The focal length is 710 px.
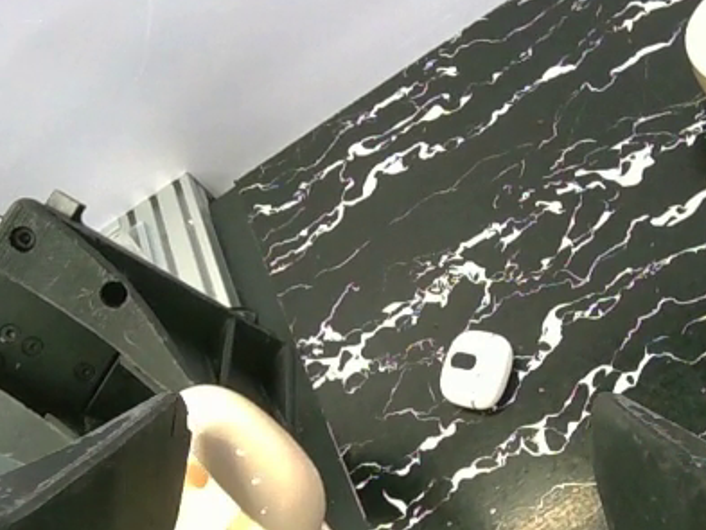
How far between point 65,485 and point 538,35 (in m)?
0.615

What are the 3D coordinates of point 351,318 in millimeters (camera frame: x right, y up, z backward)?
(-1, -43, -561)

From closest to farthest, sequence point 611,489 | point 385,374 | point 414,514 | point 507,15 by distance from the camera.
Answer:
1. point 611,489
2. point 414,514
3. point 385,374
4. point 507,15

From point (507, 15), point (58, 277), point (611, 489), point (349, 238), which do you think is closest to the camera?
point (611, 489)

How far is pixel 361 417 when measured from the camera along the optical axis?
511mm

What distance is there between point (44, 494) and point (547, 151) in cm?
51.9

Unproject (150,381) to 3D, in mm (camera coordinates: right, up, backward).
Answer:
(-57, -33, -199)

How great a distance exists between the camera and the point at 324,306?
57.9 centimetres

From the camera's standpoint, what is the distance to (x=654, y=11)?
1.909 feet

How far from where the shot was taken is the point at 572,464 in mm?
426

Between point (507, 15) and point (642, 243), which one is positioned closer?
point (642, 243)

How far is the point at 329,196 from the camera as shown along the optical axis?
0.639 metres

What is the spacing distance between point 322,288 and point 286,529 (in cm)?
44.1

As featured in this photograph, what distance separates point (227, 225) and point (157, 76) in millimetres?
147

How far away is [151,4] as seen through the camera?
615 millimetres

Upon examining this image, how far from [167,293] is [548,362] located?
0.307 m

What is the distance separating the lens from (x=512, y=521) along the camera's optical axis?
1.395 ft

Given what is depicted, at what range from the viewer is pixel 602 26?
23.58 inches

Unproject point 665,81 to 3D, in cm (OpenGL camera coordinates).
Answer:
(24.3, 14.2, -54.2)

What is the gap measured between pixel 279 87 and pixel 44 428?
546 mm

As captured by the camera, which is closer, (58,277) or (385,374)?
(58,277)

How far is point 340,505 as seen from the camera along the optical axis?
48.6 cm

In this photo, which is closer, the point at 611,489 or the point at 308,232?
the point at 611,489
